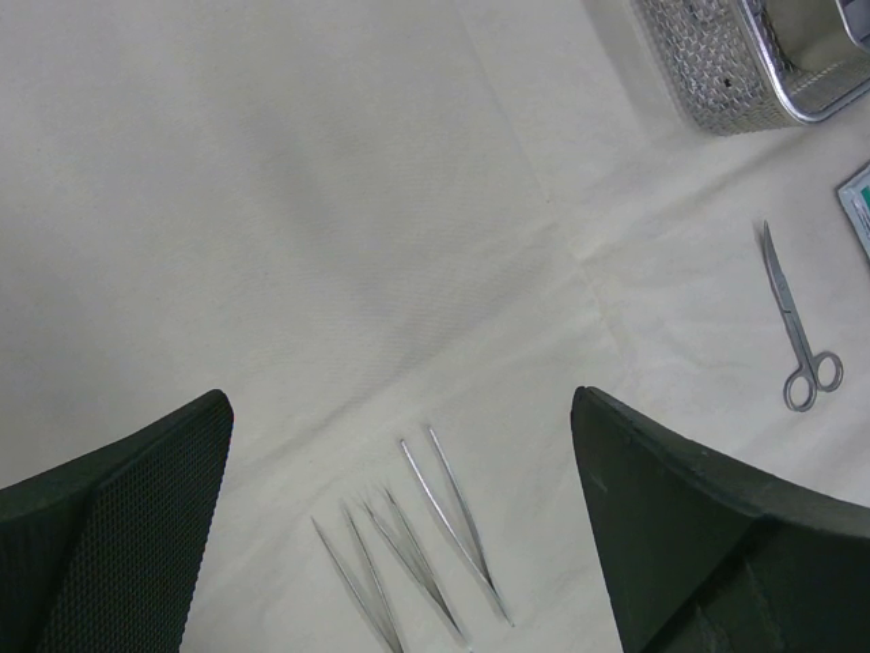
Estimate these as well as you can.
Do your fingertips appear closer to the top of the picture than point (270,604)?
yes
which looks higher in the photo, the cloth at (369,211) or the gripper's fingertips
the cloth at (369,211)
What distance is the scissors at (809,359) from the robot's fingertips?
37.7 cm
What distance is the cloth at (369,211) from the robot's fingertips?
18.0 cm
